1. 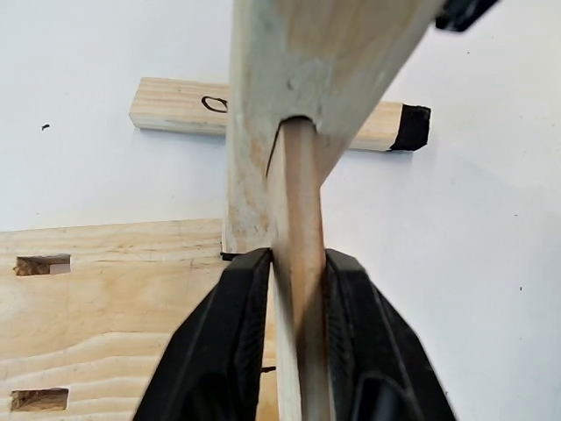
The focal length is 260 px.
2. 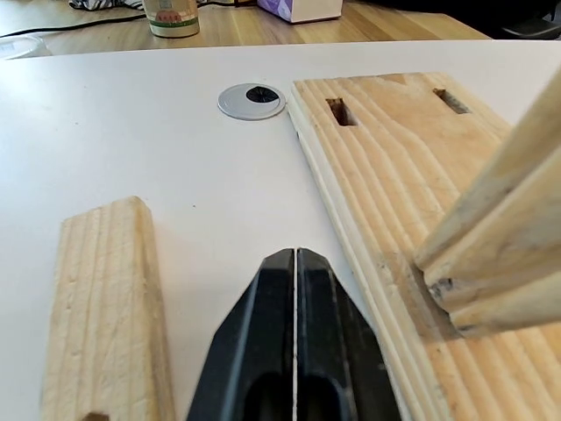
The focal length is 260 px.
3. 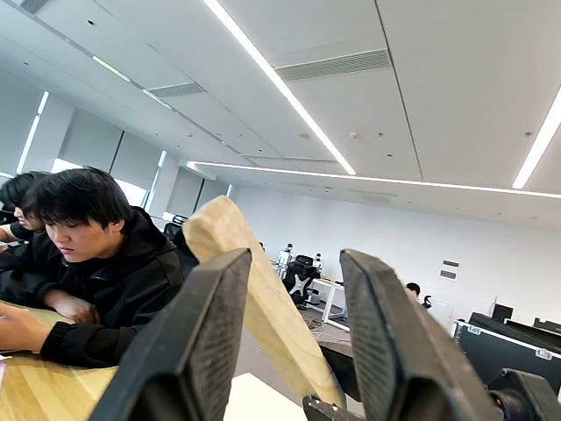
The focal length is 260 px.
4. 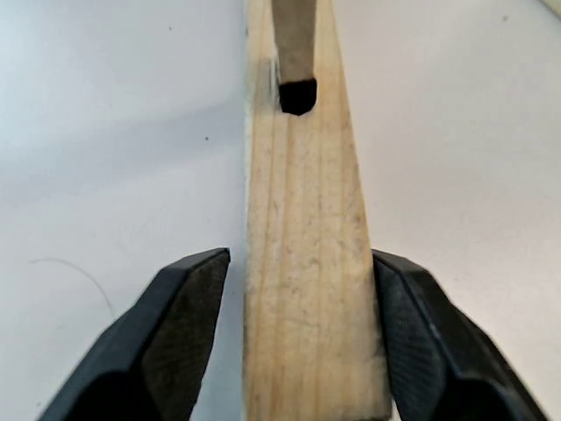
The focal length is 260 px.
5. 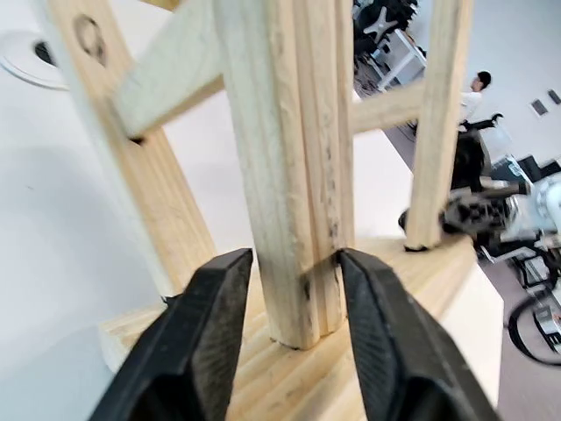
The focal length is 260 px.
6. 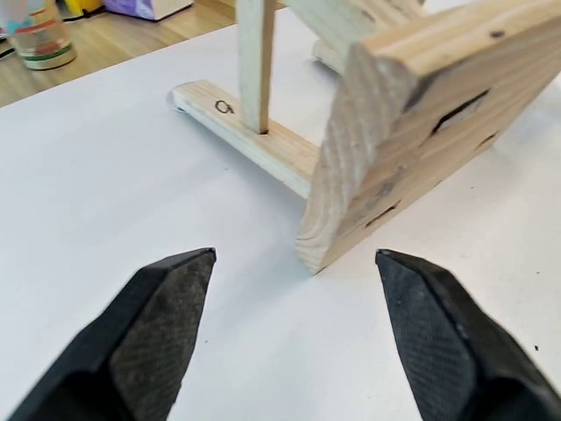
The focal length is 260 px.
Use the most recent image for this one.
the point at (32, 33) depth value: 318 millimetres
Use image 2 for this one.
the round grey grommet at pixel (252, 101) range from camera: 243 millimetres
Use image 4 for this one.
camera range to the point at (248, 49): 112 millimetres
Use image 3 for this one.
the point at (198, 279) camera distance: 71 millimetres
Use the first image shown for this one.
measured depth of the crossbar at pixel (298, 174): 81 millimetres
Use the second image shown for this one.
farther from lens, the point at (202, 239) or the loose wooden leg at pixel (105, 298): the point at (202, 239)
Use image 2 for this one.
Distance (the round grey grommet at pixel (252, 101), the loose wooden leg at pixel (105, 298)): 202 millimetres
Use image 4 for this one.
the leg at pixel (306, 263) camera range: 83 millimetres
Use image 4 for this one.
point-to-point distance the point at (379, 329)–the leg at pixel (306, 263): 28 millimetres
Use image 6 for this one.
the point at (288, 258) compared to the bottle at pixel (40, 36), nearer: the point at (288, 258)
